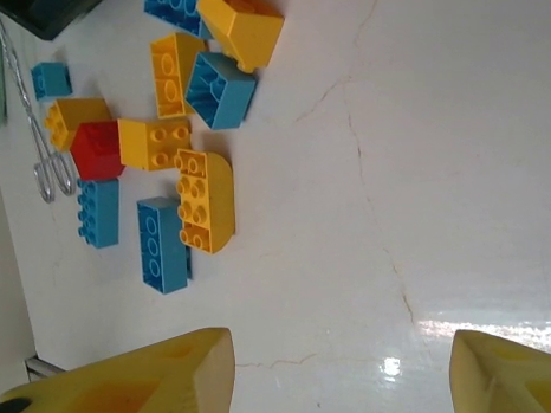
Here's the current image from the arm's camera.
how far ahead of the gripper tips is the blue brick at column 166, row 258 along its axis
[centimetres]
Estimated 19.6 cm.

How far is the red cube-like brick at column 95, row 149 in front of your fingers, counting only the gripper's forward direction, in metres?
Roughly 0.258 m ahead of the tips.

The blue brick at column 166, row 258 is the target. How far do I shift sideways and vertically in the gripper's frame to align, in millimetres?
Shift 122 mm left and 119 mm down.

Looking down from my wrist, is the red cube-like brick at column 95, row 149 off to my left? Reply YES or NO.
YES.

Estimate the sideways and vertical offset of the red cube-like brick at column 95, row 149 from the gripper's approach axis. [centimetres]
Go 18.9 cm left and 6.3 cm down.

